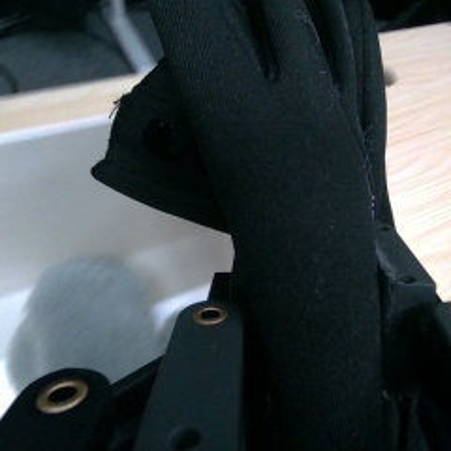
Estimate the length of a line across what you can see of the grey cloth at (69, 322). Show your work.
Physical size ≈ 9.5 cm
Edge pixels: (17, 328), (153, 314)
Apparent size = √((153 − 17)² + (328 − 314)²) = 137 px
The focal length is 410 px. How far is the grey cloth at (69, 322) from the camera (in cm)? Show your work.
Depth = focal length × physical size ÷ apparent size = 410 × 9.5 ÷ 137 = 28.4 cm
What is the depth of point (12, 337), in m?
0.29
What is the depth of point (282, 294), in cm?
7.0
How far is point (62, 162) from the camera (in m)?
0.24
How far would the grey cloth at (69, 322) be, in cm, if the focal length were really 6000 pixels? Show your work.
Depth = focal length × physical size ÷ apparent size = 6000 × 9.5 ÷ 137 = 416.1 cm
